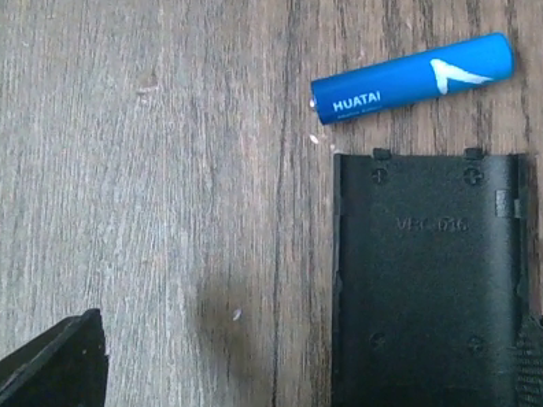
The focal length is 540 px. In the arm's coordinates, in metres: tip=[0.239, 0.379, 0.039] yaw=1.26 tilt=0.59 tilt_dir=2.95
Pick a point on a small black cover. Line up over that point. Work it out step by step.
Small black cover: pixel (429, 228)
Spot straight below the gripper: (337, 330)
Gap right in the picture ≈ 0.019 m
Gap up in the picture ≈ 0.022 m
Picture right, in the arm's axes = (cos(yaw), sin(yaw)) = (cos(1.26), sin(1.26)) = (0.306, 0.952)
Picture up, in the arm's axes = (-sin(yaw), cos(yaw)) = (-0.952, 0.306)
Move = gap right × picture right + gap up × picture up = 0.019 × (0.306, 0.952) + 0.022 × (-0.952, 0.306) = (-0.015, 0.025) m
Goal = tip + move = (0.239, 0.379) + (-0.015, 0.025) = (0.224, 0.404) m
Length of the move = √((-0.015)² + 0.025²) = 0.029 m
Lined up before moving (within 0.02 m)? 0.029 ≥ 0.02, so no
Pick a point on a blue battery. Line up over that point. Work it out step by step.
Blue battery: pixel (472, 63)
Spot straight below the gripper: (337, 330)
Gap right in the picture ≈ 0.028 m
Gap up in the picture ≈ 0.056 m
Picture right, in the arm's axes = (cos(yaw), sin(yaw)) = (cos(1.26), sin(1.26)) = (0.306, 0.952)
Picture up, in the arm's axes = (-sin(yaw), cos(yaw)) = (-0.952, 0.306)
Move = gap right × picture right + gap up × picture up = 0.028 × (0.306, 0.952) + 0.056 × (-0.952, 0.306) = (-0.045, 0.044) m
Goal = tip + move = (0.239, 0.379) + (-0.045, 0.044) = (0.194, 0.423) m
Length of the move = √((-0.045)² + 0.044²) = 0.063 m
Lined up before moving (within 0.02 m)? 0.063 ≥ 0.02, so no
